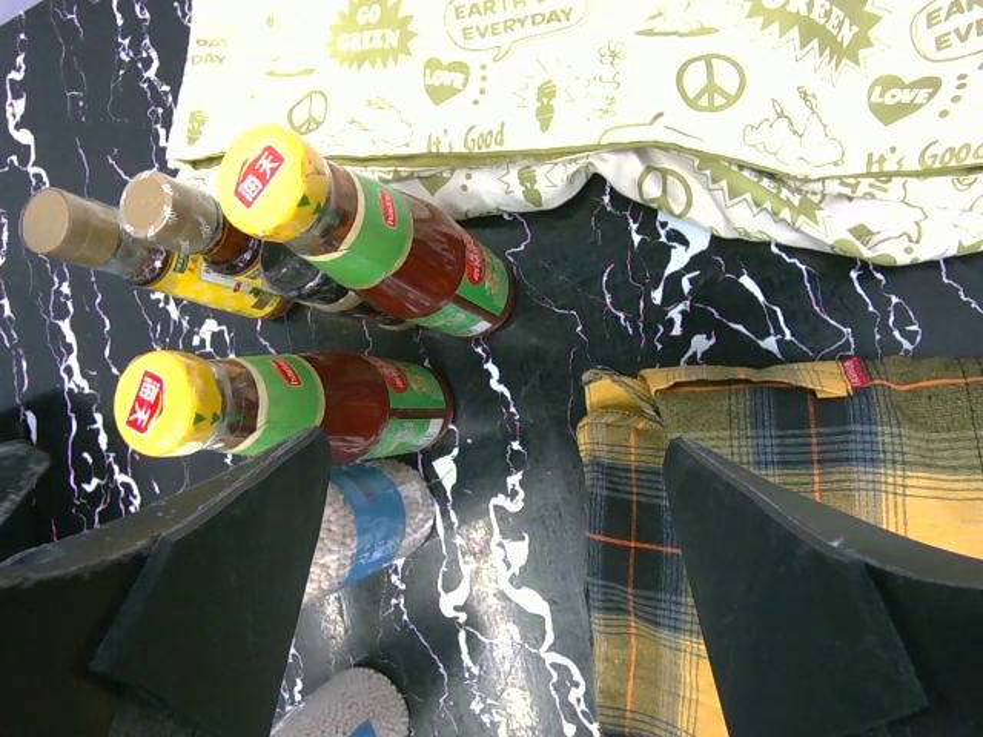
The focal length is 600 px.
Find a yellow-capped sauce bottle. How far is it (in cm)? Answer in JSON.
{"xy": [377, 238], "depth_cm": 21.1}
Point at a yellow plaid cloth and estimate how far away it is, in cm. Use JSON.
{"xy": [876, 438], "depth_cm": 24.5}
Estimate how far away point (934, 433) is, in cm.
24.3
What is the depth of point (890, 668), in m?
0.064
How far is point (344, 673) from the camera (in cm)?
35.6
